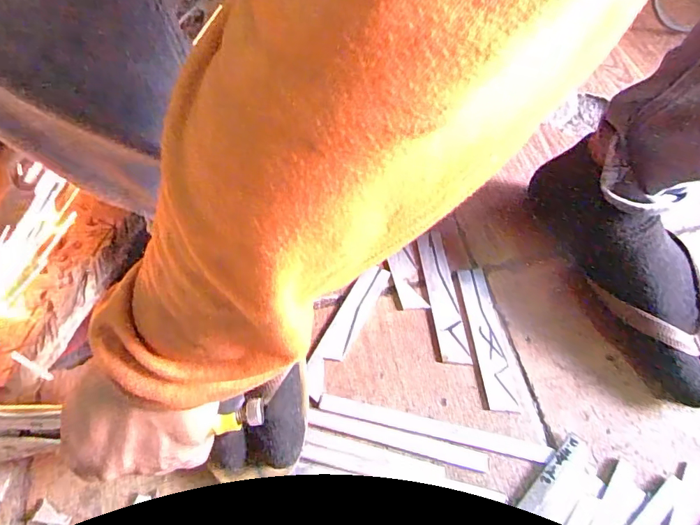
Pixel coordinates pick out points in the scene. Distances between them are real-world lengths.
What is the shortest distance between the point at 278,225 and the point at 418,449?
28.8 centimetres

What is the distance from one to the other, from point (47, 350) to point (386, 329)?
27.1 cm

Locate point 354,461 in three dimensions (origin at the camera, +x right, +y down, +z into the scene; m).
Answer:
(0.004, 0.152, 0.355)

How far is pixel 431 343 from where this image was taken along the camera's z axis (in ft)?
1.302

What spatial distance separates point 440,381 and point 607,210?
0.203 metres

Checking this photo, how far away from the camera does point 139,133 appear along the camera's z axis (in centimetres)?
24.2

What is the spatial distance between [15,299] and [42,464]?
0.127 metres

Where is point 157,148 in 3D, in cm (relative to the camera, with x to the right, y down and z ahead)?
(-10.0, -6.0, 24.9)

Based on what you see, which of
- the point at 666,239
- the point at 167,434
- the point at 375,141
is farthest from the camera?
the point at 666,239

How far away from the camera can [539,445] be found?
1.152 ft

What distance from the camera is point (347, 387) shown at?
0.383 meters

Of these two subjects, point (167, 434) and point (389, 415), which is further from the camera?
point (389, 415)

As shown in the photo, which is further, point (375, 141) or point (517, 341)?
point (517, 341)

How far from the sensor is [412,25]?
0.084 meters

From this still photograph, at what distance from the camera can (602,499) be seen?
32.6 centimetres

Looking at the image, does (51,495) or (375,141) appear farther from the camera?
(51,495)

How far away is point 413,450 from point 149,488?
19.7cm

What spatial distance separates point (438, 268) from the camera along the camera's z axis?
430mm

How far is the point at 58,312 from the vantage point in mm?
384

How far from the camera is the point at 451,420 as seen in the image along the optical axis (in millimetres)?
366

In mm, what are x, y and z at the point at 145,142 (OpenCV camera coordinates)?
(-105, -62, 245)

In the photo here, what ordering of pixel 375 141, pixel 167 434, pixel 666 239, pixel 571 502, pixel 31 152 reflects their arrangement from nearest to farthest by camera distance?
pixel 375 141
pixel 31 152
pixel 167 434
pixel 571 502
pixel 666 239

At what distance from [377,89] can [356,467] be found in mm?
323
